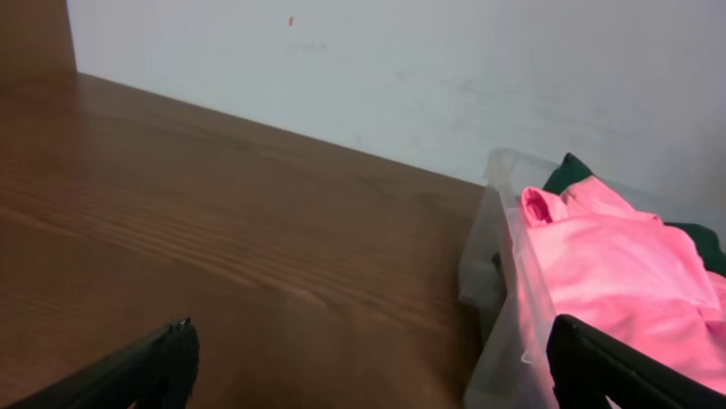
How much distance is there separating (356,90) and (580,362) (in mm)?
548

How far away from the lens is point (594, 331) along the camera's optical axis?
3.14 inches

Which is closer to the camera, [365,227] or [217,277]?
[217,277]

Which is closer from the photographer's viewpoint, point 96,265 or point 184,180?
point 96,265

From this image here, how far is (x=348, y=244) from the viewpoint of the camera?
403mm

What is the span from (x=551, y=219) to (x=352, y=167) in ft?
1.17

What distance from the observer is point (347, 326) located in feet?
1.02

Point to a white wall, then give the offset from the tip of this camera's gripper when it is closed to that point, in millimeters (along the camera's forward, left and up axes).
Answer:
(455, 69), offset (449, -137, 234)

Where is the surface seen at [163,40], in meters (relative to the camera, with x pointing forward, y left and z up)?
(0.576, 0.315, 0.260)

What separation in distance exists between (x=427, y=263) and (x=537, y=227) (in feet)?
0.60

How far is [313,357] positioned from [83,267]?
0.20 m

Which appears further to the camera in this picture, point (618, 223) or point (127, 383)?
point (618, 223)

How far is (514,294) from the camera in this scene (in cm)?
22.5

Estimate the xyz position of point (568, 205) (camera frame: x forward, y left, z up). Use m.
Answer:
(0.265, -0.149, 0.000)

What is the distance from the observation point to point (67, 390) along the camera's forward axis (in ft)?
0.20

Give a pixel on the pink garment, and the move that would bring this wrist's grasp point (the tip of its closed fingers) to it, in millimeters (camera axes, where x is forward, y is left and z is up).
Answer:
[617, 263], offset (119, -150, 0)

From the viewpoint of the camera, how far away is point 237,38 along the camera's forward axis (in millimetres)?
561

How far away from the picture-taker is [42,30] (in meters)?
0.55

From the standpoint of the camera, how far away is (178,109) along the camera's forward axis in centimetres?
58.7
